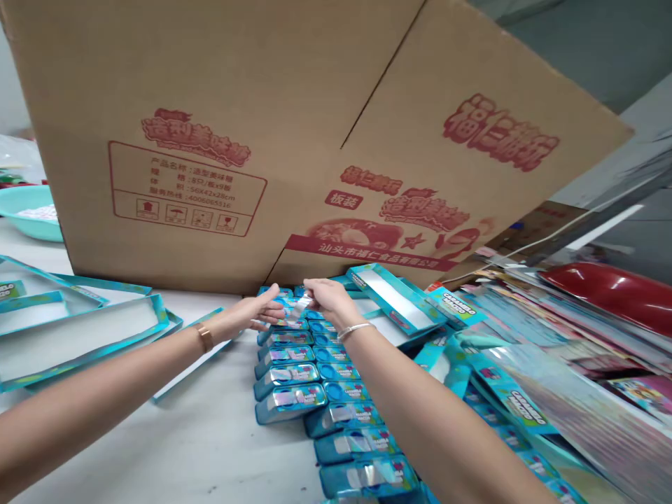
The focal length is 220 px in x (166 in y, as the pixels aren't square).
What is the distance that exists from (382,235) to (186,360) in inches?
19.48

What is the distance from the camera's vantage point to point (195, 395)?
0.983 ft

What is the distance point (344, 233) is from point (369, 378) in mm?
347

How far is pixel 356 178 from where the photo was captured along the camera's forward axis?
42.0cm

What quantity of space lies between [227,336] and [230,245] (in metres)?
0.240

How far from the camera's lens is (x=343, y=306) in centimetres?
34.1

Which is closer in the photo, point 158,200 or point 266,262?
point 158,200

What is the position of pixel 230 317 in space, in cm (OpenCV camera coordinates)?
(-14.1, 11.9, 27.3)

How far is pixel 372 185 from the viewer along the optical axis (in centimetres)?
44.4

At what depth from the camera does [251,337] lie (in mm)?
459

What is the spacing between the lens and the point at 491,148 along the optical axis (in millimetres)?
480

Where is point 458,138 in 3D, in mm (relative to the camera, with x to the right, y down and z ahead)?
(196, -255, 438)

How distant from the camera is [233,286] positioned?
517 millimetres

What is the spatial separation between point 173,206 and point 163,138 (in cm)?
13.4

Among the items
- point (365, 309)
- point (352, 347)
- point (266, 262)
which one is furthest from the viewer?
point (365, 309)

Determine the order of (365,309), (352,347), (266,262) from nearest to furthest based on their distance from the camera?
(352,347)
(266,262)
(365,309)

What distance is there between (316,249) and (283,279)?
0.446ft

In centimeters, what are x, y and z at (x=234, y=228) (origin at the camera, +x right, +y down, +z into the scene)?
(-20.0, -6.2, 40.0)

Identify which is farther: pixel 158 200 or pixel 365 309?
pixel 365 309

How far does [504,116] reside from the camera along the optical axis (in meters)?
0.438

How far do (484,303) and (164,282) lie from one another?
3.198 ft

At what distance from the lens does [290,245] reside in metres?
0.484
